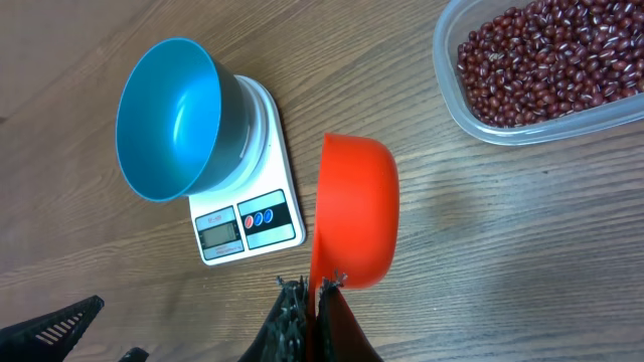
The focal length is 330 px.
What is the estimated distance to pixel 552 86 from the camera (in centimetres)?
21.9

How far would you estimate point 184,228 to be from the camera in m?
0.453

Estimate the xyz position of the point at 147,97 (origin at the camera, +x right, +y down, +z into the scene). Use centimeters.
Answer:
(-20.0, -9.6, 37.7)

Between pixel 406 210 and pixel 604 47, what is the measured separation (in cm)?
18.2

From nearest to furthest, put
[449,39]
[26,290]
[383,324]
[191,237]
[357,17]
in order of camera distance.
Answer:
[449,39]
[383,324]
[357,17]
[191,237]
[26,290]

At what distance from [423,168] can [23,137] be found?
887 mm

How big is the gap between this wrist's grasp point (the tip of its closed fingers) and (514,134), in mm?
176

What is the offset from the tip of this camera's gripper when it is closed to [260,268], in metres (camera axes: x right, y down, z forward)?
(-0.070, 0.071, 0.290)

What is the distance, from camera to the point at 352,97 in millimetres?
343

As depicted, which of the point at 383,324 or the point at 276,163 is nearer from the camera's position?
the point at 383,324

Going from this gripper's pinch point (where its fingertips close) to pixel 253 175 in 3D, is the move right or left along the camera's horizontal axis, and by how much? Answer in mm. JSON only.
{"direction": "left", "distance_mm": 74}

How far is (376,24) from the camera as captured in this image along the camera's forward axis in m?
0.335

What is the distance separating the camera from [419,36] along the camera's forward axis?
1.027 ft

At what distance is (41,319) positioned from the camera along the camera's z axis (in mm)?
308

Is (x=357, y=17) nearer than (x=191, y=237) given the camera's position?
Yes

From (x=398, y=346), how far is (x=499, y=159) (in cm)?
19.0

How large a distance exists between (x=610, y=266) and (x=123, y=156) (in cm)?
45.7

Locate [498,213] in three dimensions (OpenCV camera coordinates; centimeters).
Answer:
(14.8, 2.8, 26.9)

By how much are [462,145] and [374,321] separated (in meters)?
0.184

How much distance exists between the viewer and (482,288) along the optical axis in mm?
271

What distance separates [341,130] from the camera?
34.6cm

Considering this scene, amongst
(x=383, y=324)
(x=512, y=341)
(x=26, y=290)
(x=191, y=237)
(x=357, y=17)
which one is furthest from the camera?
(x=26, y=290)

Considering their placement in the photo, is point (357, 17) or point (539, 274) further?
point (357, 17)

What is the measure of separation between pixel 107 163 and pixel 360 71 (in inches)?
18.64

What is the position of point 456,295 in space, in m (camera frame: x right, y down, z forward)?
(0.118, 0.100, 0.280)

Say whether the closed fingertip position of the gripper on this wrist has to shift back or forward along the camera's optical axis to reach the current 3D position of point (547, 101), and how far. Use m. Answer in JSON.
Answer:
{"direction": "forward", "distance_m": 0.123}

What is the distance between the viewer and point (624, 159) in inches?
9.17
